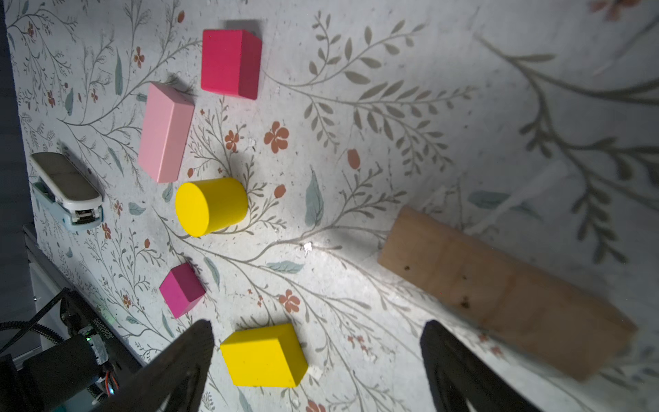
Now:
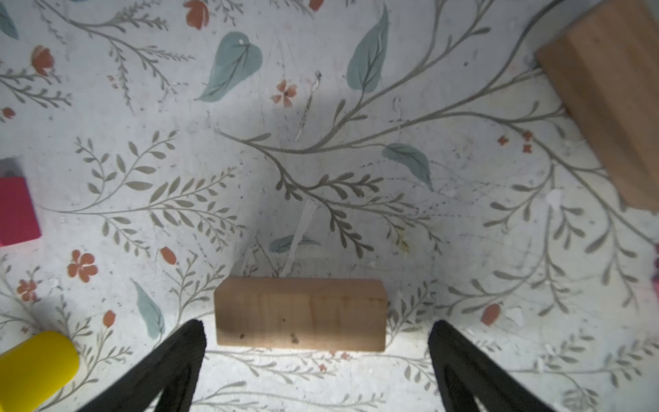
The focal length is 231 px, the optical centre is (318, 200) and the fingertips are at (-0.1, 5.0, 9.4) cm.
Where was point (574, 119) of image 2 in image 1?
out of view
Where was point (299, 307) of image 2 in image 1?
[493, 275]
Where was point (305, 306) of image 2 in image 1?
[502, 278]
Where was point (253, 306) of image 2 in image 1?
[435, 246]
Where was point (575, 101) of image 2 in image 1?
out of view
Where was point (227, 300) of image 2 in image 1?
[412, 227]
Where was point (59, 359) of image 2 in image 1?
[235, 203]
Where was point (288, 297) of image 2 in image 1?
[485, 258]
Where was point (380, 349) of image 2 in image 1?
[576, 377]
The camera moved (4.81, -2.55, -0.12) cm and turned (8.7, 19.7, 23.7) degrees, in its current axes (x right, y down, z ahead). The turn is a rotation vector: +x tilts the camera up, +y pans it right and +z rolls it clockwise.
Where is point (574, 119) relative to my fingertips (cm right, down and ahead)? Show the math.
Same point in image 1: out of view, so can't triangulate
Depth by eye: about 9.6 cm
Right of the camera: about 10.6 cm
Down from the camera: about -3.1 cm
Offset = (right, down, depth) - fingertips = (10.6, -3.1, 9.6) - (-0.1, 5.0, 9.4) = (10.7, -8.1, 0.2) cm
Between the fingers? no
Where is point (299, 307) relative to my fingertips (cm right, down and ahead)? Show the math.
Same point in image 1: (493, 275)
Lens distortion: small
Corrected for the turn = (493, 275) rotated by (-8.7, -19.7, -23.7) degrees = (414, 245)
Disparity in x = 414 - 299 = 115 px
Pixels from centre = 414 - 318 = 96 px
Depth = (focal length * move right - pixels from centre * move ahead) / disparity = (231 * 4.81 - 96 * (-0.12)) / 115 = (1111.11 - (-11.52)) / 115 = 1122.63 / 115 = 9.8 cm
Right of the camera: about -0.8 cm
Down from the camera: about 4.2 cm
Offset = (right, down, depth) - fingertips = (-0.8, 4.2, 9.8) - (-0.1, 5.0, 9.4) = (-0.7, -0.8, 0.4) cm
Between the fingers? maybe
